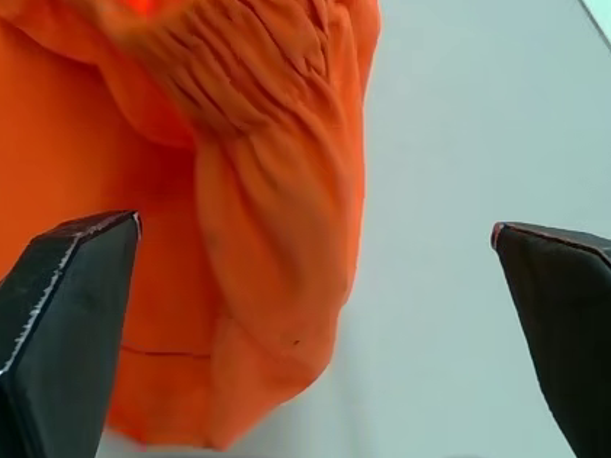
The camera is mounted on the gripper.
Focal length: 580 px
Between the point at column 218, row 139 and the point at column 540, row 334, the nearer to the camera turns out to be the point at column 540, row 334.
The point at column 270, row 348 is at a depth of 14.3 cm.
Relative to the camera, the point at column 68, row 321 sits at a depth of 7.2 cm.
Measured from the camera, the farther of the point at column 64, row 228 and the point at column 222, row 241 is the point at column 222, row 241.
The point at column 183, row 60 is at a depth of 10.4 cm.
